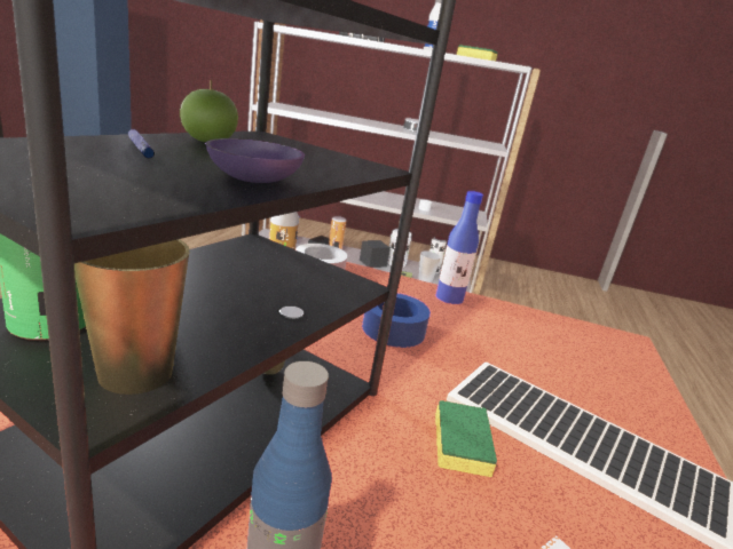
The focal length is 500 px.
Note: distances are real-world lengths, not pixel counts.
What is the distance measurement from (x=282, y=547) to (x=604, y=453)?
470mm

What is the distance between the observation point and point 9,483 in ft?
1.56

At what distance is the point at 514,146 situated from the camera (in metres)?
2.61

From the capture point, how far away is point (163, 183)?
0.39m

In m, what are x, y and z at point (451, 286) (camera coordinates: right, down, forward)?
(0.176, 0.025, 1.027)

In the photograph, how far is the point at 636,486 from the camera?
60.5cm

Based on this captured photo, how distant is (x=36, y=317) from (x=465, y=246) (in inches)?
29.51

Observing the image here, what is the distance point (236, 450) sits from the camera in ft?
1.83

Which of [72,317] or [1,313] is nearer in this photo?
[72,317]

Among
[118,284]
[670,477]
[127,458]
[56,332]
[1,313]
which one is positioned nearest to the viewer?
[56,332]

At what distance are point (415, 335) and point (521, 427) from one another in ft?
0.78

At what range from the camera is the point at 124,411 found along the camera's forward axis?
371mm

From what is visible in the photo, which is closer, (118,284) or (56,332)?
(56,332)

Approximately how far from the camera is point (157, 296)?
0.36m

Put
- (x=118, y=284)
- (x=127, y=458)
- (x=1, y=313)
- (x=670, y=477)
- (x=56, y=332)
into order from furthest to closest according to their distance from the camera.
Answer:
(x=670, y=477), (x=127, y=458), (x=1, y=313), (x=118, y=284), (x=56, y=332)

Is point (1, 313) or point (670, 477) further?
point (670, 477)

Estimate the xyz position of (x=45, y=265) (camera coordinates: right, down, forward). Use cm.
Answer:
(-16.6, -0.4, 25.8)

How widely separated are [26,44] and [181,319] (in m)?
0.32

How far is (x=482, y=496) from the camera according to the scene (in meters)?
0.57

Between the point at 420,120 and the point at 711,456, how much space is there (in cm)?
62.4

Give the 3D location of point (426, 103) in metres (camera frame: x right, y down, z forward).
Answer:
(0.067, -0.191, 0.556)

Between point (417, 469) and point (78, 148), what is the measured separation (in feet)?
1.62

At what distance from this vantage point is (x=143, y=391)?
39.3 cm
